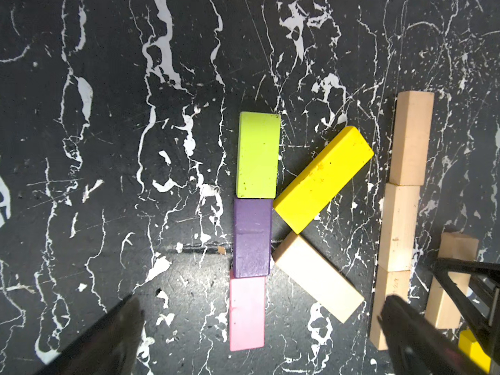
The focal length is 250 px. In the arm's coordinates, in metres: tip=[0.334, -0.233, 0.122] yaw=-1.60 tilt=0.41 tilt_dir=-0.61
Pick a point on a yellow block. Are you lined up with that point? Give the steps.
Yellow block: pixel (344, 155)
Going straight down, the gripper lands at: (236, 224)
Offset right in the image ≈ 0.088 m
Offset up in the image ≈ 0.048 m
Image right, in the arm's axes = (cos(yaw), sin(yaw)) = (cos(-1.60), sin(-1.60)) = (-0.029, -1.000)
Image up, in the arm's axes = (-sin(yaw), cos(yaw)) = (1.000, -0.029)
Move = offset right * image right + offset up * image up = 0.088 * (-0.029, -1.000) + 0.048 * (1.000, -0.029) = (0.045, -0.089) m
Target = tip + move = (0.334, -0.233) + (0.045, -0.089) = (0.379, -0.322) m
Distance to move = sqrt(0.045^2 + (-0.089)^2) = 0.100 m
Lined up (within 0.02 m)? 0.100 >= 0.02, so no
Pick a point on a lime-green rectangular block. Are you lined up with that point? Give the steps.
Lime-green rectangular block: pixel (259, 125)
Going straight down, the gripper lands at: (236, 224)
Offset right in the image ≈ 0.018 m
Offset up in the image ≈ 0.071 m
Image right, in the arm's axes = (cos(yaw), sin(yaw)) = (cos(-1.60), sin(-1.60)) = (-0.029, -1.000)
Image up, in the arm's axes = (-sin(yaw), cos(yaw)) = (1.000, -0.029)
Move = offset right * image right + offset up * image up = 0.018 * (-0.029, -1.000) + 0.071 * (1.000, -0.029) = (0.070, -0.020) m
Target = tip + move = (0.334, -0.233) + (0.070, -0.020) = (0.404, -0.253) m
Distance to move = sqrt(0.070^2 + (-0.020)^2) = 0.073 m
Lined up (within 0.02 m)? 0.073 >= 0.02, so no
